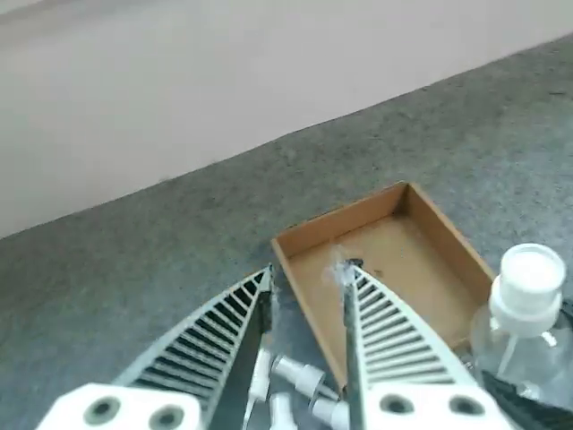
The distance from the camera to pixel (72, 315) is 420 mm.
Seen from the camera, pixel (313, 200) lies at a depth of 458 mm.
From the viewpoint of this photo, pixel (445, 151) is 467 mm away.
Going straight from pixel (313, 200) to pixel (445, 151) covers 162 mm.
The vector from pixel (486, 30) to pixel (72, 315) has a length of 598 mm.
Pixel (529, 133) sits 462 mm from the camera.
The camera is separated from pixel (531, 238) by 382 mm.
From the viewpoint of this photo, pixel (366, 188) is 454 mm away.
